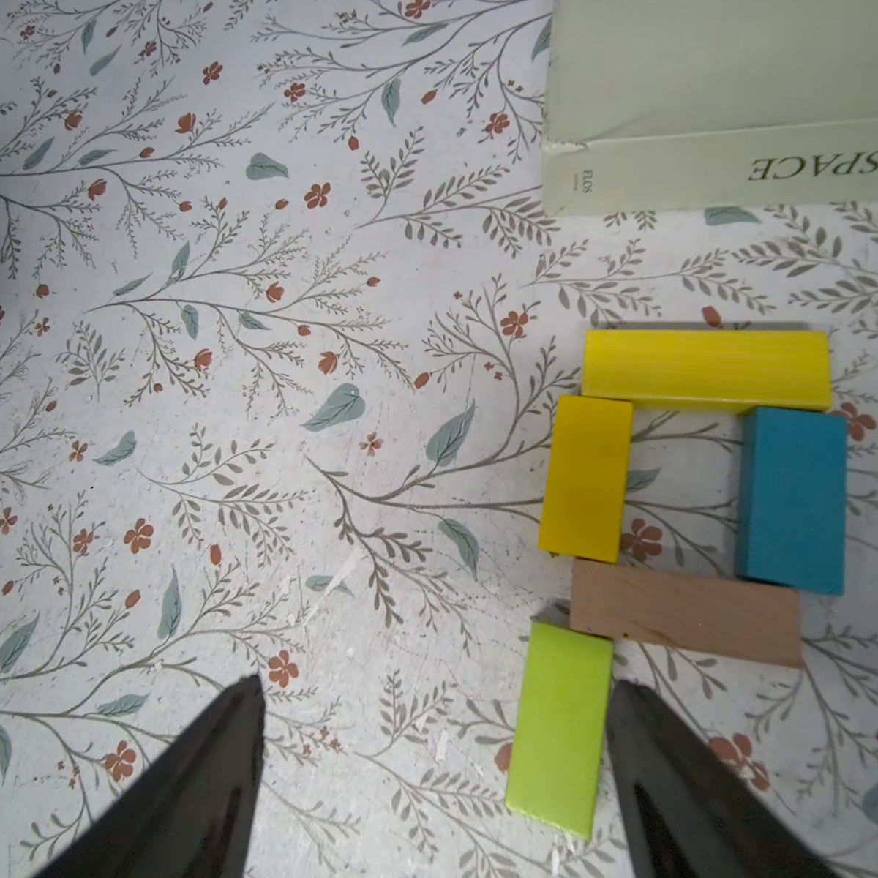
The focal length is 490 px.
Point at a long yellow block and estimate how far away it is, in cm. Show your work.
Position in the image: (705, 370)
Edges: (706, 323), (706, 409)
Size in pixels = 409 - 323 = 86 px
Actual size: about 3.3 cm
Depth = focal length * actual size / size in pixels = 490 * 3.3 / 86 = 18.8 cm
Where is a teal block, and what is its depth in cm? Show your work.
Position in the image: (792, 498)
Edges: (788, 586), (799, 410)
Size in pixels = sqrt((799 - 788)^2 + (586 - 410)^2) = 176 px
Actual size: about 6.0 cm
Depth = focal length * actual size / size in pixels = 490 * 6.0 / 176 = 16.7 cm
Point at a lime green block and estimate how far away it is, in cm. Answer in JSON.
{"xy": [560, 730], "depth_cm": 17.5}
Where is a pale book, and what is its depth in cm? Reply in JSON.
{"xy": [824, 69], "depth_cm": 18.9}
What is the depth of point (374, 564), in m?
0.222
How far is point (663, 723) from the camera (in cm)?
8.3
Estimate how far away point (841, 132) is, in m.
0.186
